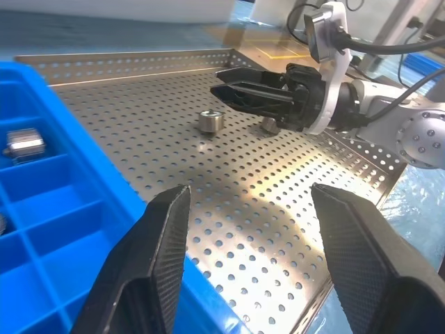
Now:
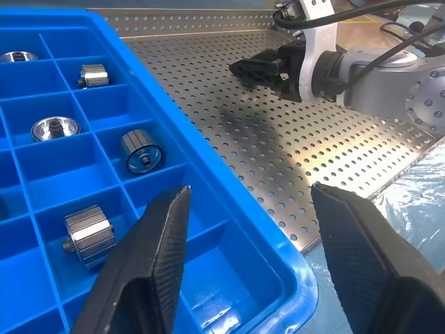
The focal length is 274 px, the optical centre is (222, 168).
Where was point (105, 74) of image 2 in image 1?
[39, 142]
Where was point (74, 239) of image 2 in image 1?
out of view
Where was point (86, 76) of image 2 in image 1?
[15, 146]
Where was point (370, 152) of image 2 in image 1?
hidden
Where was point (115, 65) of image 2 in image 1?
[51, 129]
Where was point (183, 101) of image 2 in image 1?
[136, 158]
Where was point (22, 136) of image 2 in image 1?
out of view
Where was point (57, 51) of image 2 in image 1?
out of view
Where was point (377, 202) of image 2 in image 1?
hidden
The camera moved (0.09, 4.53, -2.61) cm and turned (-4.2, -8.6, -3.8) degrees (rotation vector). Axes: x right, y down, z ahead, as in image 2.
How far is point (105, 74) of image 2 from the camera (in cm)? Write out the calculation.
Same point in image 1: (39, 142)
Lens distortion: small
Without the rotation = (39, 142) rotated by (4.2, 8.6, 3.8) degrees = (94, 115)
Shift in y = 115 - 74 = 41 px
Pixels from centre = 115 - 168 = -53 px
Depth = (focal length × move down - pixels from centre × move ahead) / shift = (274 × 4.53 - (-53) × (-2.61)) / 41 = (1241.22 - 138.33) / 41 = 1102.89 / 41 = 26.9 cm
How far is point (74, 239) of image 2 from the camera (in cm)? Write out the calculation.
Same point in image 1: out of view, so can't triangulate
Estimated depth ≈ 15.4 cm
